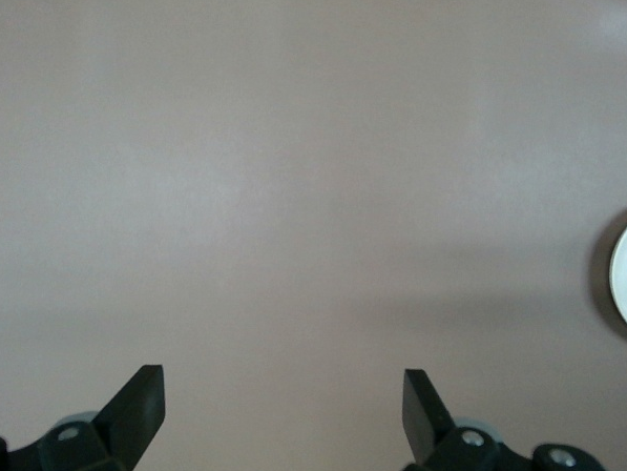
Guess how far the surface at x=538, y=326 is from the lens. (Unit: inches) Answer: Approximately 21.1 inches.
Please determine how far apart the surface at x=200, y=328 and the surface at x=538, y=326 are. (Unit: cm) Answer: Somewhere around 45.1 centimetres.
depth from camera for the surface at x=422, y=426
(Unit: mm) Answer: I'd estimate 124 millimetres.
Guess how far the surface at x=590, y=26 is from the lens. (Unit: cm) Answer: The surface at x=590, y=26 sits about 52.2 centimetres away.
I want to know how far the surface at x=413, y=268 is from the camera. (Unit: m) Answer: Close to 0.540 metres.
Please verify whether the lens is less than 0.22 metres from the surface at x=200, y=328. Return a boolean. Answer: False
